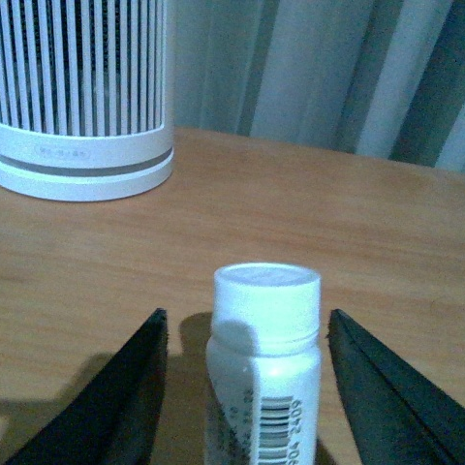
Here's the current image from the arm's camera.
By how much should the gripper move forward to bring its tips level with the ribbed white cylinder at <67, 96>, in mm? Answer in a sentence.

Along the gripper's pointing direction, the ribbed white cylinder at <67, 96> lies ahead of the fingertips by 137 millimeters.

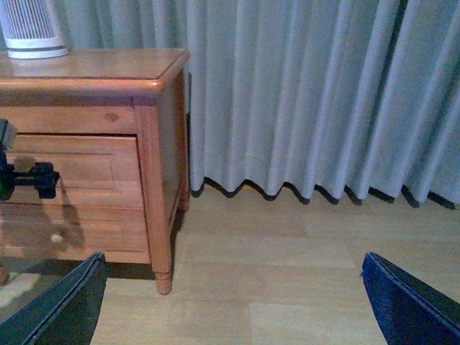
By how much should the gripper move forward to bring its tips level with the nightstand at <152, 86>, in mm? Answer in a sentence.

Along the gripper's pointing direction, the nightstand at <152, 86> lies ahead of the fingertips by 405 millimeters.

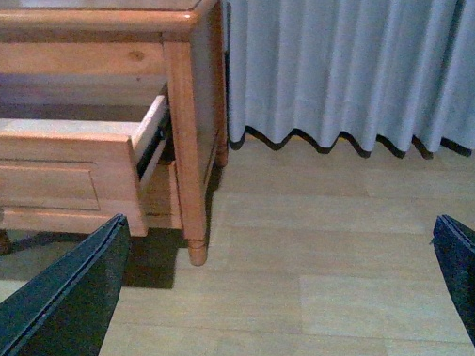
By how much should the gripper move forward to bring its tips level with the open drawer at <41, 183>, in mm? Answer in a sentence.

Along the gripper's pointing direction, the open drawer at <41, 183> lies ahead of the fingertips by 269 millimeters.

